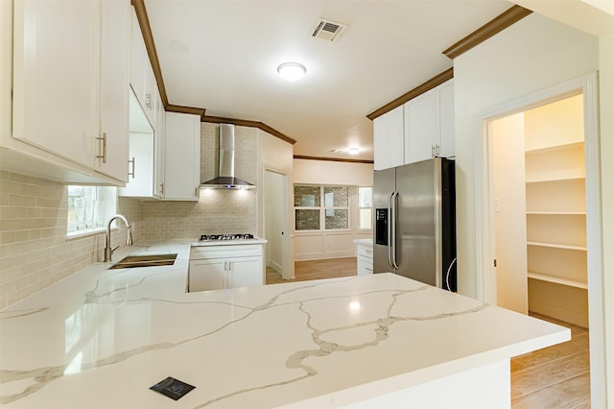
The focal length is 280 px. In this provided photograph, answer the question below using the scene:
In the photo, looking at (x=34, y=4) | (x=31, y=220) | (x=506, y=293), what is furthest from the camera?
(x=506, y=293)

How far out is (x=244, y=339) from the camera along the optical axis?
2.34 feet

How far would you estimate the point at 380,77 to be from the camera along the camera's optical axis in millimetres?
2918

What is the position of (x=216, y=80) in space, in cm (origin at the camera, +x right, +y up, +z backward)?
(-96, 132, -301)

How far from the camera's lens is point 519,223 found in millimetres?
2836

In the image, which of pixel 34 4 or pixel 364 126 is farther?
pixel 364 126

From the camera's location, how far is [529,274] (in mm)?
3373

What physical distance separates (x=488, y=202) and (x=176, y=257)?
2536 millimetres

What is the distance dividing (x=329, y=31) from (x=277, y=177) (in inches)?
180

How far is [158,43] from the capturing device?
2.33 metres

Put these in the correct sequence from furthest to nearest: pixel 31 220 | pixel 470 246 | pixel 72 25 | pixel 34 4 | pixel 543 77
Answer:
pixel 470 246 → pixel 543 77 → pixel 31 220 → pixel 72 25 → pixel 34 4

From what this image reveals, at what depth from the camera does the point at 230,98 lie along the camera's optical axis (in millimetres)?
3498

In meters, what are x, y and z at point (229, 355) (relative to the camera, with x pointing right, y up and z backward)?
(-0.17, -0.33, -0.62)

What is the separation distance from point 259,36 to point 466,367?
2.44 metres

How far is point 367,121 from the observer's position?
4359mm

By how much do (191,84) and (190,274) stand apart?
215cm

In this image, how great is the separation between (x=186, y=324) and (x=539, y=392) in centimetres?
247

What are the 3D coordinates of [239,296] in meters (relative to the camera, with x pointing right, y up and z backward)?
(-0.26, -0.35, -1.08)

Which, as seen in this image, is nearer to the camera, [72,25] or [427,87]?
[72,25]

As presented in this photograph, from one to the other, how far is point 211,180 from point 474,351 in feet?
12.4

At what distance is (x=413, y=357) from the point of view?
63 centimetres

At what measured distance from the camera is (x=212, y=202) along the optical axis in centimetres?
427

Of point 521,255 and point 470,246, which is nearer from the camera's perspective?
point 470,246
